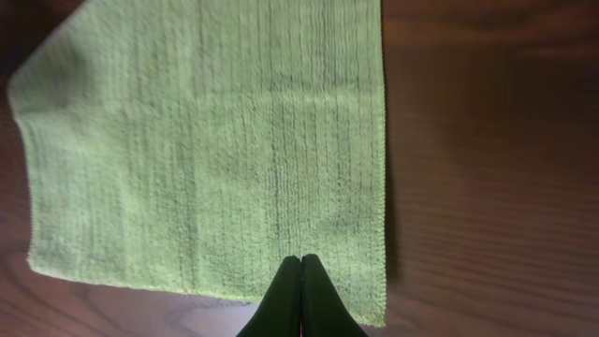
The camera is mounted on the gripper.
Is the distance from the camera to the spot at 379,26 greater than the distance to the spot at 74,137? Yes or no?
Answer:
No.
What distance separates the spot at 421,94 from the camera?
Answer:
About 19.0 cm.
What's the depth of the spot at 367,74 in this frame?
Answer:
Around 19.5 cm.
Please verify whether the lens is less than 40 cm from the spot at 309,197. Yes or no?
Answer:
Yes.
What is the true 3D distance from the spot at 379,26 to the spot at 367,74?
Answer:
About 3.1 cm apart.
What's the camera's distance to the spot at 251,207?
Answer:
The camera is 22.0 cm from the spot at 251,207.
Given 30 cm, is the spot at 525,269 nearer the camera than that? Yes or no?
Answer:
Yes.
